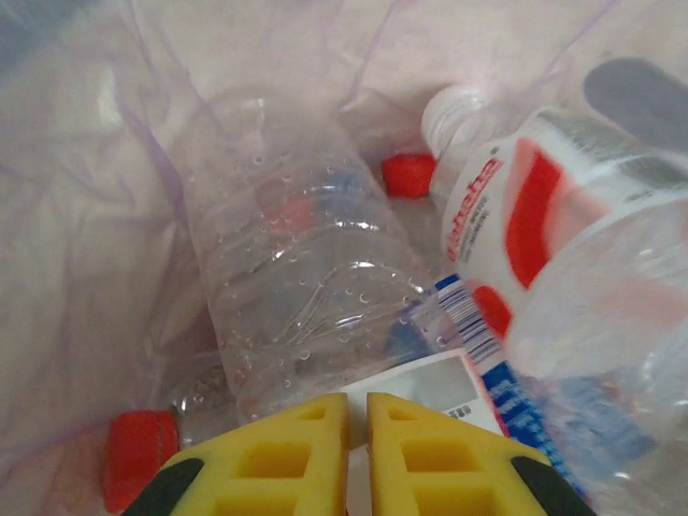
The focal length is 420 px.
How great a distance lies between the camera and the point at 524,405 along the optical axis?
0.385 ft

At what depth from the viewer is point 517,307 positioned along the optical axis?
10.9 centimetres

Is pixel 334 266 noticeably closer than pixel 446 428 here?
No

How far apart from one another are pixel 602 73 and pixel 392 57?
0.084m

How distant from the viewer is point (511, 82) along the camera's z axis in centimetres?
18.7

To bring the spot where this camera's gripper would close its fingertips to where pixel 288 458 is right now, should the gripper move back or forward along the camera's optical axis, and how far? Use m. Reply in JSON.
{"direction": "back", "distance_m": 0.022}

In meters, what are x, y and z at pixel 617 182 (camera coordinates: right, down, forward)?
(0.058, -0.017, 0.091)

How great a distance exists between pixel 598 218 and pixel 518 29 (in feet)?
0.385

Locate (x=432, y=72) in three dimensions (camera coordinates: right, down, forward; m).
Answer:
(0.038, -0.085, 0.193)

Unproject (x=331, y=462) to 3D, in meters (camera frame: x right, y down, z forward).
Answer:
(-0.003, 0.031, 0.063)

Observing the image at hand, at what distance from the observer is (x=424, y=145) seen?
0.221 m

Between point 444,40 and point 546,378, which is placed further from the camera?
point 444,40

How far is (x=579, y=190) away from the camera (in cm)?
9.4

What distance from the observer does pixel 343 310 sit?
12.4 cm

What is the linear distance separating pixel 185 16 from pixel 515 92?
0.140 metres

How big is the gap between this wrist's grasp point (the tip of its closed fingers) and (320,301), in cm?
4.1

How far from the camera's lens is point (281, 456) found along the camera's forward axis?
0.071m

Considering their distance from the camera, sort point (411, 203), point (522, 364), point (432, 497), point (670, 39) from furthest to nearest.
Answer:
1. point (411, 203)
2. point (670, 39)
3. point (522, 364)
4. point (432, 497)

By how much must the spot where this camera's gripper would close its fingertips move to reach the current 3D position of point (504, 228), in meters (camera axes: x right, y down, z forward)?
(0.040, -0.043, 0.020)

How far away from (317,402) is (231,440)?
19mm

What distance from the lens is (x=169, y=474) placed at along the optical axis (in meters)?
0.060

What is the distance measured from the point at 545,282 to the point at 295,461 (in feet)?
0.229

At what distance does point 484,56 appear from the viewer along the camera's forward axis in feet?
0.601

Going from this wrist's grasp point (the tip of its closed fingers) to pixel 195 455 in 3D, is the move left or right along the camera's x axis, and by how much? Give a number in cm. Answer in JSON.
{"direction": "left", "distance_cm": 2.5}

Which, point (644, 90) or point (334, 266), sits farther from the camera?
point (644, 90)

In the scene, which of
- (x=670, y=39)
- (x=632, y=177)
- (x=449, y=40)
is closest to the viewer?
(x=632, y=177)

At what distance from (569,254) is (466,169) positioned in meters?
0.045
